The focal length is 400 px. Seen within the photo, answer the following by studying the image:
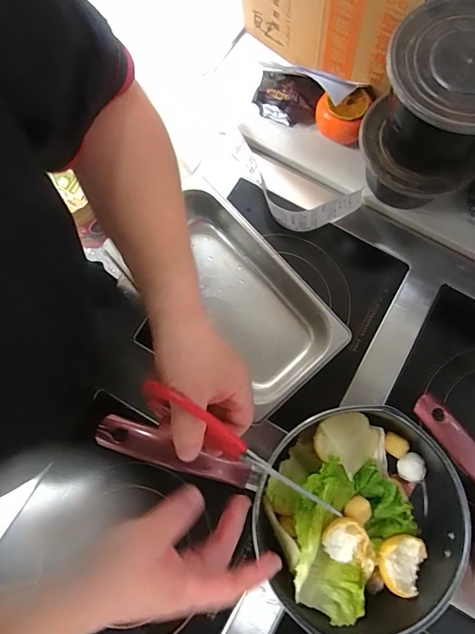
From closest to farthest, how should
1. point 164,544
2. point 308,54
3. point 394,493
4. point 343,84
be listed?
1. point 164,544
2. point 394,493
3. point 343,84
4. point 308,54

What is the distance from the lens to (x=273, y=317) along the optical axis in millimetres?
596

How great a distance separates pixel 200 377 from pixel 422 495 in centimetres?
39.4

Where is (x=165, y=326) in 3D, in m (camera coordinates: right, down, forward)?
(-0.058, 0.007, 0.346)

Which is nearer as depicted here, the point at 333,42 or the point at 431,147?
the point at 431,147

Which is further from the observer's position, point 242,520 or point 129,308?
point 129,308

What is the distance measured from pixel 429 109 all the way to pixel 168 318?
1.120ft

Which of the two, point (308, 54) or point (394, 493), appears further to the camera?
point (308, 54)

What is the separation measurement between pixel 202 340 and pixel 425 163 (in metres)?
0.39

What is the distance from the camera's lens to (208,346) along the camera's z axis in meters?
0.34

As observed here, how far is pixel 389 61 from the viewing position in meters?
0.40

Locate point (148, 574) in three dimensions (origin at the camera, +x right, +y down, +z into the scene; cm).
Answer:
(-6.2, 18.7, 31.1)

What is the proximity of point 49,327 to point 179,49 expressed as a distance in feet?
3.44

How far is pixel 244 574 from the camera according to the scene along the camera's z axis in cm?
33.0

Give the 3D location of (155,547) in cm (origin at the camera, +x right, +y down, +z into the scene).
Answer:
(-5.9, 17.3, 31.9)

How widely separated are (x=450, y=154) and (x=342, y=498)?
1.486ft

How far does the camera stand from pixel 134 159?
347 mm

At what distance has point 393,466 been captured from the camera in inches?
20.66

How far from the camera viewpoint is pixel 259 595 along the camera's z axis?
525 mm

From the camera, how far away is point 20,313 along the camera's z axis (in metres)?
0.58

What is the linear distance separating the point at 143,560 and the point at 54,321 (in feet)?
1.25

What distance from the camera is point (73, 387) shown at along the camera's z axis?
0.60m

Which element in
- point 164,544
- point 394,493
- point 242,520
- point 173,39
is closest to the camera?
point 164,544
